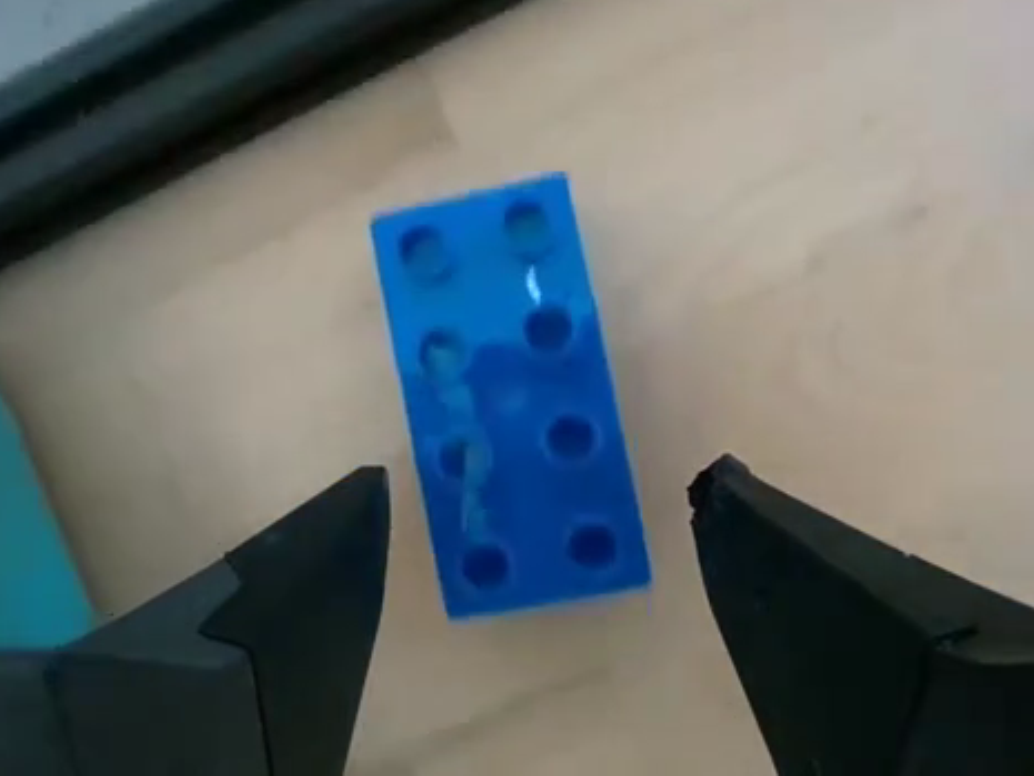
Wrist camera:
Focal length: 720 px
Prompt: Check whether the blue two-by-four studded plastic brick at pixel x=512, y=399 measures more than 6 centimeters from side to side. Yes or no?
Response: No

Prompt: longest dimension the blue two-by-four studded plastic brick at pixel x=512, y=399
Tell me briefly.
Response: I make the blue two-by-four studded plastic brick at pixel x=512, y=399 about 6.5 centimeters.

